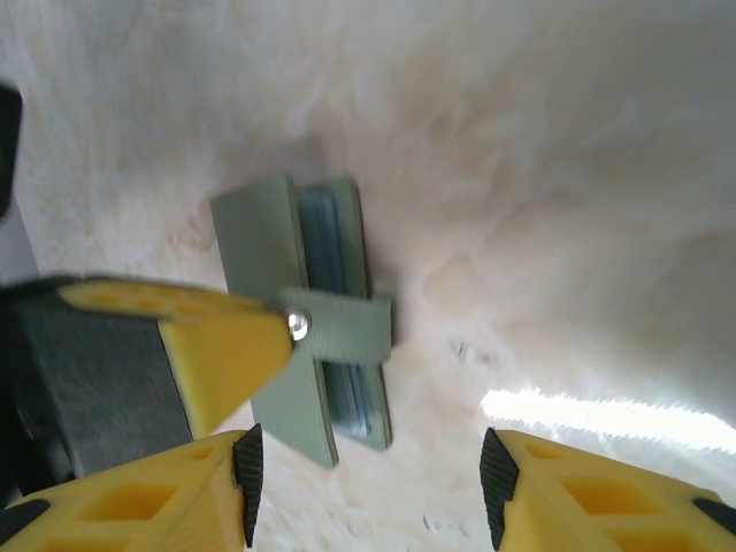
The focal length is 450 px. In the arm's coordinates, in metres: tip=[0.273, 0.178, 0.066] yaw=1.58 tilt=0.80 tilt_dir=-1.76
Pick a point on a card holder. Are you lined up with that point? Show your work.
Card holder: at (290, 240)
Spot straight below the gripper: (506, 361)
Offset right in the picture ≈ -0.069 m
Offset up in the picture ≈ 0.029 m
Picture right, in the arm's axes = (cos(yaw), sin(yaw)) = (cos(1.58), sin(1.58)) = (-0.009, 1.000)
Picture up, in the arm's axes = (-sin(yaw), cos(yaw)) = (-1.000, -0.009)
Move = offset right × picture right + offset up × picture up = -0.069 × (-0.009, 1.000) + 0.029 × (-1.000, -0.009) = (-0.028, -0.069) m
New position = tip + move = (0.273, 0.178) + (-0.028, -0.069) = (0.245, 0.109) m
Length of the move = √((-0.028)² + (-0.069)²) = 0.074 m
Lined up (within 0.02 m)? 0.074 ≥ 0.02, so no
